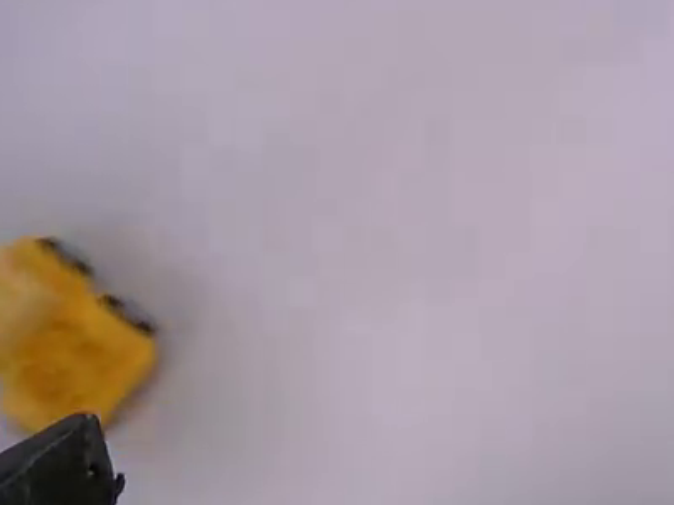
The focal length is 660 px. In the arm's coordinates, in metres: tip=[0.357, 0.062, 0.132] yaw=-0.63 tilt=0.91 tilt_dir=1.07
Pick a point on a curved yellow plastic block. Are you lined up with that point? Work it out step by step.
Curved yellow plastic block: at (17, 287)
Where the gripper would land if lowered straight down: (508, 493)
Gap right in the picture: about -0.198 m
Gap up in the picture: about 0.080 m
Picture right, in the arm's axes = (cos(yaw), sin(yaw)) = (cos(-0.63), sin(-0.63)) = (0.808, -0.589)
Picture up, in the arm's axes = (-sin(yaw), cos(yaw)) = (0.589, 0.808)
Move = gap right * picture right + gap up * picture up = -0.198 * (0.808, -0.589) + 0.080 * (0.589, 0.808) = (-0.113, 0.181) m
Goal = tip + move = (0.357, 0.062) + (-0.113, 0.181) = (0.244, 0.243) m
Distance to move = sqrt((-0.113)^2 + 0.181^2) = 0.213 m
Lined up (within 0.02 m)? 0.213 >= 0.02, so no
